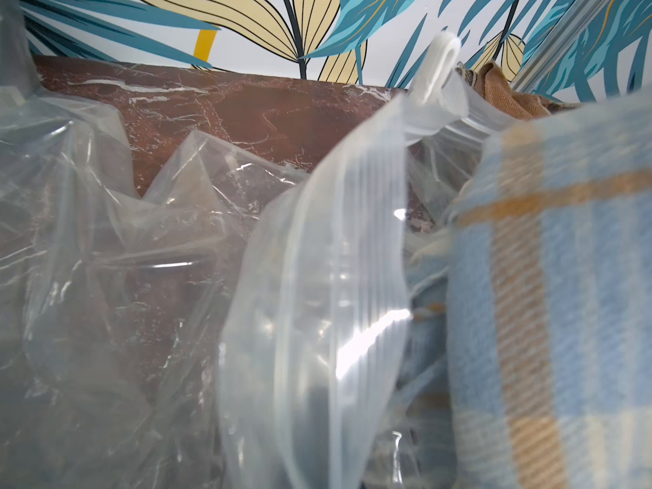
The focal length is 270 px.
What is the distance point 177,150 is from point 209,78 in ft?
0.453

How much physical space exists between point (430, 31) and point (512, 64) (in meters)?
0.270

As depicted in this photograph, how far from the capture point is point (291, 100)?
364mm

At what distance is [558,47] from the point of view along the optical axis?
58.1cm

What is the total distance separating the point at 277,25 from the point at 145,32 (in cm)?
16.1

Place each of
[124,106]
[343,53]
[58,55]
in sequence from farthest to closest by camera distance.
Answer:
[343,53] → [58,55] → [124,106]

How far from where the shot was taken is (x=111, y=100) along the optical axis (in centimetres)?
26.8

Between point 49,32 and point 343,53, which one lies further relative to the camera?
point 343,53

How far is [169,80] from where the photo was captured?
31.1 centimetres

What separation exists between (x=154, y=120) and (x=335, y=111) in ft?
0.743

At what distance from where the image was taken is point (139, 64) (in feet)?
1.019

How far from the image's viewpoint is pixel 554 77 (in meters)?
0.607

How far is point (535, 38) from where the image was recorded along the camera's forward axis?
1.879 ft

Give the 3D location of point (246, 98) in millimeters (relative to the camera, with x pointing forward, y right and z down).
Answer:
(337, -99, -171)

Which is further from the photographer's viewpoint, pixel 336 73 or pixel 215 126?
pixel 336 73

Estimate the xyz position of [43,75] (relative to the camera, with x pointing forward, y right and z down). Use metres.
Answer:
(0.257, -0.278, -0.156)

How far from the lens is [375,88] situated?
458 millimetres
